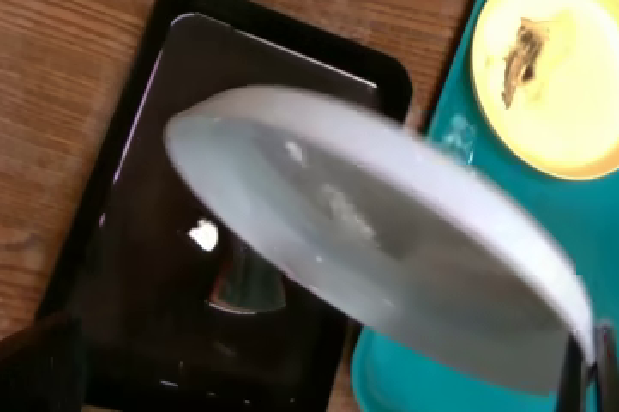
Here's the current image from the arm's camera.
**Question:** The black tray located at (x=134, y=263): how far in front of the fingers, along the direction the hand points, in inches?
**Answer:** ~8.9 in

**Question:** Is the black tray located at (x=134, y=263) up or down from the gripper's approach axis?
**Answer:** down

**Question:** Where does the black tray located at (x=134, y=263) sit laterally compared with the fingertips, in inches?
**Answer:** 5.9 in to the left

